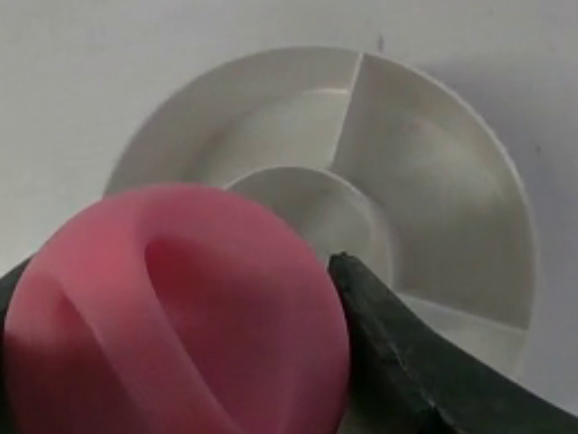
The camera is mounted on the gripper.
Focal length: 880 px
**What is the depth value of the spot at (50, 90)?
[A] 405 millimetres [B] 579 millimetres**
A

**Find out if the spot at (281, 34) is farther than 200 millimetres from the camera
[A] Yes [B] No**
A

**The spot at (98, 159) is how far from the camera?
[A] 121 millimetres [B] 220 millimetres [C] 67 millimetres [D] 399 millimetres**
D

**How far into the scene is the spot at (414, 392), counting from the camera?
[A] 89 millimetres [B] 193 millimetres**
A

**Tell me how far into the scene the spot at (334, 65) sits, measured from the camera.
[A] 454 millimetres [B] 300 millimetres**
B

